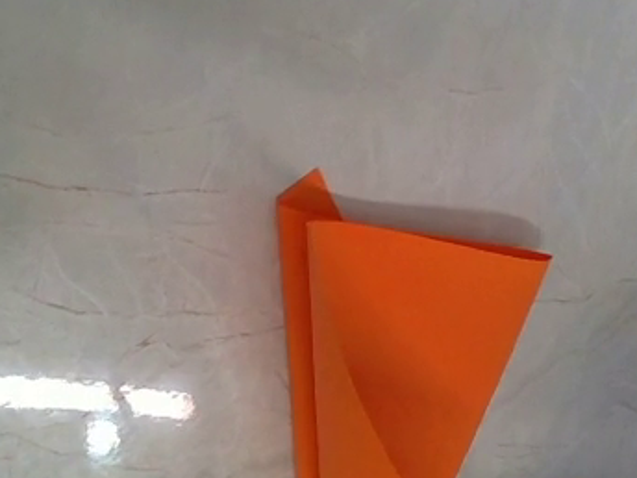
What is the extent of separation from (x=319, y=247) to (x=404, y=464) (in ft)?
0.251

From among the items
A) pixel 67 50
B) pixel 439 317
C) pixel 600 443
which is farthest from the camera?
pixel 600 443

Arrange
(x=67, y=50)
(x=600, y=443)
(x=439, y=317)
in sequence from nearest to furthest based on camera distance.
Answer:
(x=67, y=50)
(x=439, y=317)
(x=600, y=443)

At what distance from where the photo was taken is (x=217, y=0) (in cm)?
12.7

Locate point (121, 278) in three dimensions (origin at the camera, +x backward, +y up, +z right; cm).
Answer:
(-13.6, -0.8, -3.8)

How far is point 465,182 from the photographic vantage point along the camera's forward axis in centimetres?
17.6

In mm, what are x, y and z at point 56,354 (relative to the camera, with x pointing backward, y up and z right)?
(-134, -22, -50)

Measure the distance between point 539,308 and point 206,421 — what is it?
0.102 meters

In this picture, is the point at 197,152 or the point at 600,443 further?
the point at 600,443

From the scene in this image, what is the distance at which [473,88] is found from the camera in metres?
0.166

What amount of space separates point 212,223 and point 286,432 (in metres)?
0.060

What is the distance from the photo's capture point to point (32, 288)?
0.127m

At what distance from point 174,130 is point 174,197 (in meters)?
0.013

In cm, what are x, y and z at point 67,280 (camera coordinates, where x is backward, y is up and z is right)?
(-13.1, -0.8, -4.6)

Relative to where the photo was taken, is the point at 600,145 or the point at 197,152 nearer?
the point at 197,152

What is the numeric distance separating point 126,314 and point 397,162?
0.220ft

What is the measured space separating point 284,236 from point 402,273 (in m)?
0.035

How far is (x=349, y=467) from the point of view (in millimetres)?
174

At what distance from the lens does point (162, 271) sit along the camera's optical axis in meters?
0.141

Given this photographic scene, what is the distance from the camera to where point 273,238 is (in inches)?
5.98

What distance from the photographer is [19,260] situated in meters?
0.124

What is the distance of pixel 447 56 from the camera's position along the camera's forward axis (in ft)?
0.522

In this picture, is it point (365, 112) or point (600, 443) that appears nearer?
point (365, 112)
